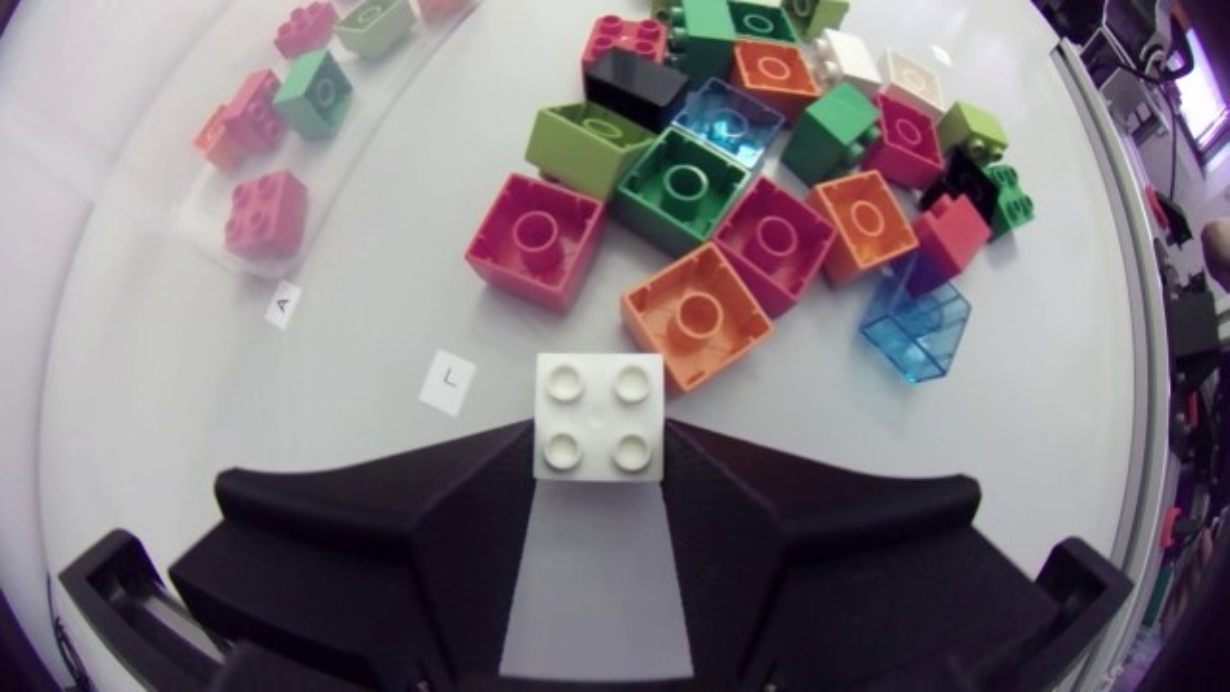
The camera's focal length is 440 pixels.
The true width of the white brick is 0.031 metres.
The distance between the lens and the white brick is 0.103 metres.
